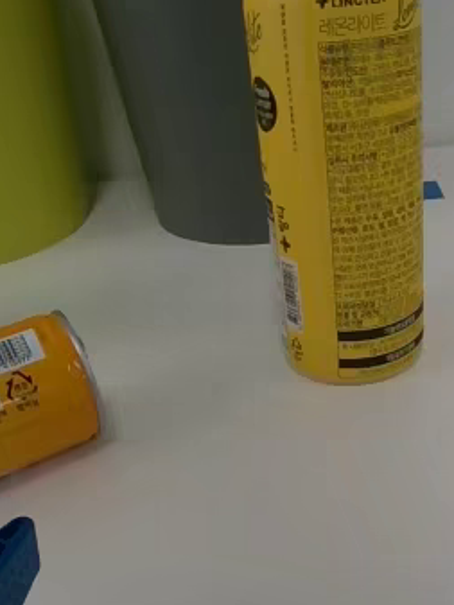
1. Based on this photo, what's the distance between point <54, 245> and point <92, 350>?
[A] 15.6 cm [B] 10.3 cm
A
2. Based on this photo, what's the distance between the yellow-orange bottle at <336, 112> and point <445, 140>?
[A] 18.3 cm [B] 37.9 cm
B
3. Based on this photo, what's the distance between point <280, 273> and point <393, 76>?
[A] 8.8 cm [B] 4.0 cm [C] 1.8 cm
A
4. Based on this photo, what's the distance between point <286, 38> and point <182, 259>?
[A] 22.0 cm [B] 41.7 cm [C] 78.8 cm [D] 11.6 cm
A
